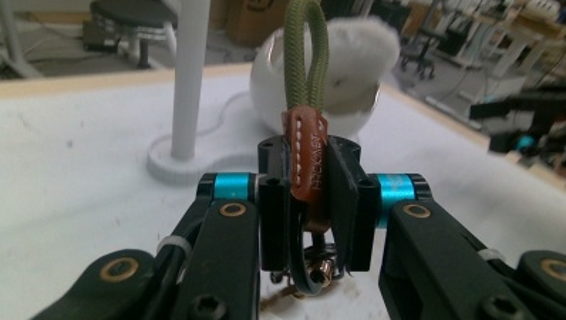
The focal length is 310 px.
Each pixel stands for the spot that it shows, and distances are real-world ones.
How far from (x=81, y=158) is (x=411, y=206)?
0.896 feet

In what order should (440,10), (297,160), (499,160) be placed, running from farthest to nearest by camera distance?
(440,10) → (499,160) → (297,160)

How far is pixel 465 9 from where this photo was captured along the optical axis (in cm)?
358.5

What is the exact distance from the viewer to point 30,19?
1905 mm

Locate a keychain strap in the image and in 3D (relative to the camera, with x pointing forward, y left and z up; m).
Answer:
(306,97), at (0.125, -0.009, 0.025)

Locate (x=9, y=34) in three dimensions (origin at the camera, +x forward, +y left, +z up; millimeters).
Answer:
(1331, 1200, 549)

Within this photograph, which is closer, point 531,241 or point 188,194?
point 188,194

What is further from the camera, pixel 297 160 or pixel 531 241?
pixel 531 241

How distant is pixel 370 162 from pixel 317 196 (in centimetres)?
29.5

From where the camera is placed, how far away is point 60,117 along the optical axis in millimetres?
293

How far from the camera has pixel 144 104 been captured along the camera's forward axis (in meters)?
0.350

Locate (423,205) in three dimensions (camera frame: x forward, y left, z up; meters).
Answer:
(0.076, -0.034, -0.011)

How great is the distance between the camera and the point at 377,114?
0.504 meters

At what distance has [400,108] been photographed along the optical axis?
55.6cm

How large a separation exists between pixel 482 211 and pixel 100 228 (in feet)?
1.262

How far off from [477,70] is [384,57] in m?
4.174

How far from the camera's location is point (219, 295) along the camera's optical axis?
0.164ft

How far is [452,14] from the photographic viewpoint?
3.686 m
